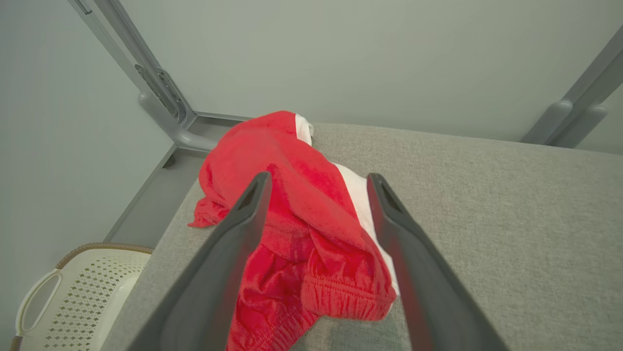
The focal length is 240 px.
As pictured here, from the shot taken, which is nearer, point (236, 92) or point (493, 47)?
point (493, 47)

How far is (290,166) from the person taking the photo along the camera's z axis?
0.167 meters

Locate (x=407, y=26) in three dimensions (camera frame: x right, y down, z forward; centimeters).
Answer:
(17.4, -25.5, 42.1)

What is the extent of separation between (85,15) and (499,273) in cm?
75.0

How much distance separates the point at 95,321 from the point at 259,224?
0.659 metres

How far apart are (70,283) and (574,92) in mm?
1068

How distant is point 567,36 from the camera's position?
0.362 metres

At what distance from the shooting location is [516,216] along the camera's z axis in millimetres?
197

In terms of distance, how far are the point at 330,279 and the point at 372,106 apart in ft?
1.681

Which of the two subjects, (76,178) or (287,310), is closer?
(287,310)

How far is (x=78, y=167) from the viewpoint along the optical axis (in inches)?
18.57

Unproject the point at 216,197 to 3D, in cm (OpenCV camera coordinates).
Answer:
(-8.0, 2.5, 20.3)

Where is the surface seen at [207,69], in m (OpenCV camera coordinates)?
(-0.273, -0.260, 0.623)

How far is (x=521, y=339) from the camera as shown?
0.147 m

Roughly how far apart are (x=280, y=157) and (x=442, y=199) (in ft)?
0.506

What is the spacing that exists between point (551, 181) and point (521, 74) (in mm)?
330

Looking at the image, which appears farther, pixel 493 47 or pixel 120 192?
pixel 120 192

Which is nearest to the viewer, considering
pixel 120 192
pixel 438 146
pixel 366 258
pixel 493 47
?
pixel 366 258

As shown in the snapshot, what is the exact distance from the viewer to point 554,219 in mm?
193

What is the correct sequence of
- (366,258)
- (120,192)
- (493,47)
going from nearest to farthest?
(366,258)
(493,47)
(120,192)

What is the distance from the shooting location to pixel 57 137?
429mm

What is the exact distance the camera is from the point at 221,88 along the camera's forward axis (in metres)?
0.667

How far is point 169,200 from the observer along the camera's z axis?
0.675 metres
